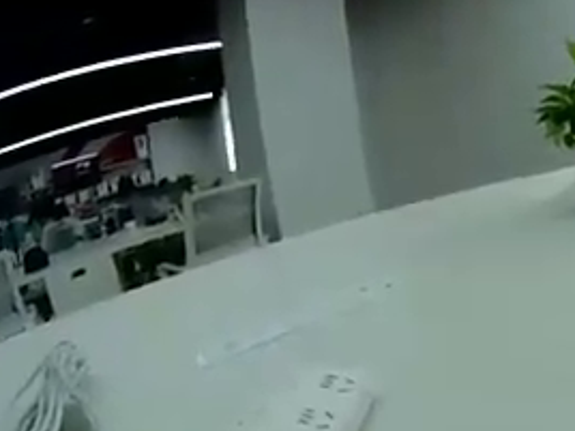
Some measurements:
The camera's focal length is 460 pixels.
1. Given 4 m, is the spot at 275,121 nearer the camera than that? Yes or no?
Yes.
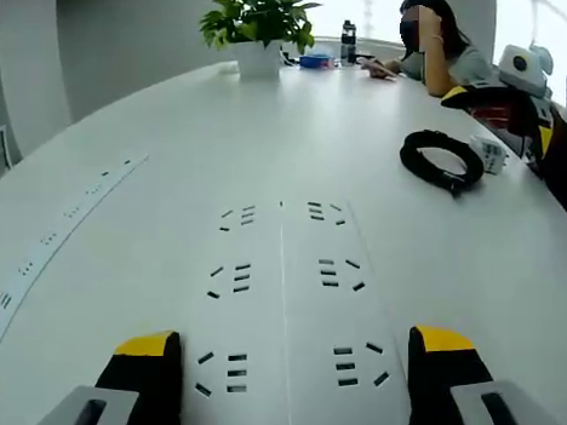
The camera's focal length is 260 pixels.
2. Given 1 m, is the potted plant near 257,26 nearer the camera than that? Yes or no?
Yes.
